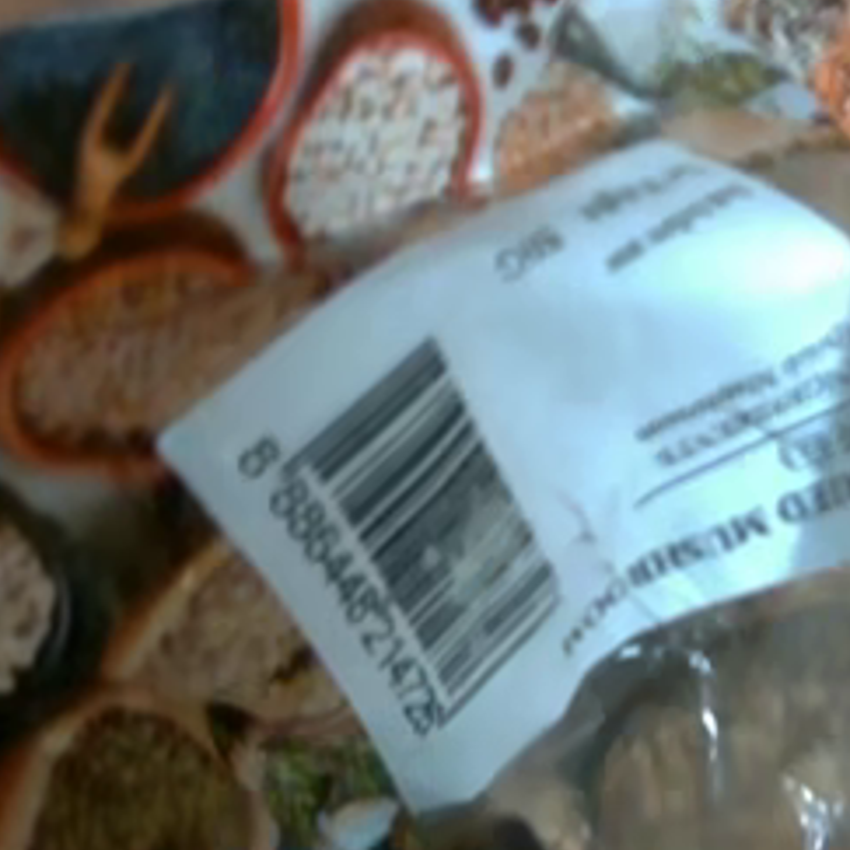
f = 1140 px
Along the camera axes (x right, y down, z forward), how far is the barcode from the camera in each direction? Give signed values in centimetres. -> (-0.2, 0.0, 9.5)
